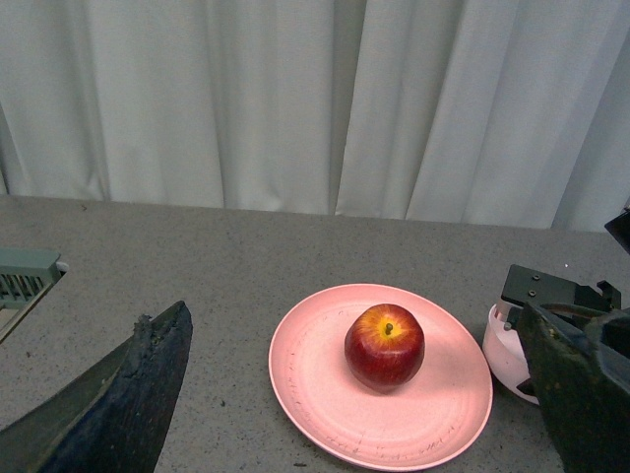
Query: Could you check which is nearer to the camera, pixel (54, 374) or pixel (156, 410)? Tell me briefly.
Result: That would be pixel (156, 410).
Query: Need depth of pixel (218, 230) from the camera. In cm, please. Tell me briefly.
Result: Approximately 65.1 centimeters.
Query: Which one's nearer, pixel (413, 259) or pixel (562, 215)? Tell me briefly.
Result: Pixel (413, 259) is closest.
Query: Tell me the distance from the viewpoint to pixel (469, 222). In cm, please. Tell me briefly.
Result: I'd estimate 71.5 centimeters.
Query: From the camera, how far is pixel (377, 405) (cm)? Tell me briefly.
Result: Roughly 38.8 centimeters.
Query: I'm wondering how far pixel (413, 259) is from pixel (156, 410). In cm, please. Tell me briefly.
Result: Around 56.4 centimeters, point to point.
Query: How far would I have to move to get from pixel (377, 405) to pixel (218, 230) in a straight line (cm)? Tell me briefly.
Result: Just about 38.9 centimeters.
